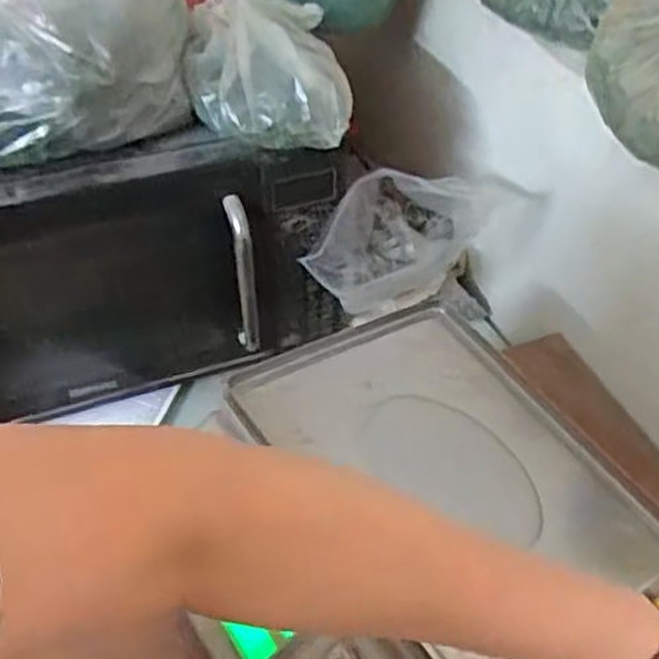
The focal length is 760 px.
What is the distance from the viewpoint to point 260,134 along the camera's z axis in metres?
0.634

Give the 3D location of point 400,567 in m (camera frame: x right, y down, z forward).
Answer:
(0.028, 0.091, 0.282)

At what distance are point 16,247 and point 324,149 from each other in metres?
0.252

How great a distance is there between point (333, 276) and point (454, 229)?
19.4 centimetres

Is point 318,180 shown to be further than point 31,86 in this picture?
Yes

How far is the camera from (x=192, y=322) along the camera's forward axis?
73.3 centimetres

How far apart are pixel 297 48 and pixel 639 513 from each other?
0.458 meters

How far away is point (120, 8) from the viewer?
58.8cm

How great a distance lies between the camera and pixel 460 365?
588 mm

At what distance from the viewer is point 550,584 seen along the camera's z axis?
295mm

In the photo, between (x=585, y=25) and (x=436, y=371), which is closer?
(x=436, y=371)

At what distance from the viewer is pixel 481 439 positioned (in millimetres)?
558

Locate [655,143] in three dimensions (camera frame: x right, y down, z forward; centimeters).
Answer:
(23.0, -12.7, 55.8)

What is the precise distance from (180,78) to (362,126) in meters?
0.307

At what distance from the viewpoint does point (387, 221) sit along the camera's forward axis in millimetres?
854

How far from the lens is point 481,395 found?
571 mm

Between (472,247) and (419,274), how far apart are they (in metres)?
0.120

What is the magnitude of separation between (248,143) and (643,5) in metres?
0.302

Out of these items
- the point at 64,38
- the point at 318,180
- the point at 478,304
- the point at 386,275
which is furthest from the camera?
the point at 478,304

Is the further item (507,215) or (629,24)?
(507,215)

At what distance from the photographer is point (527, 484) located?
55.2 centimetres

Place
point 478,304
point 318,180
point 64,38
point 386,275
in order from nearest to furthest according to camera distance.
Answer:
point 64,38 < point 318,180 < point 386,275 < point 478,304

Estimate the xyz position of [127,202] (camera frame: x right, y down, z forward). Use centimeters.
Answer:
(-15.5, -9.4, 62.3)
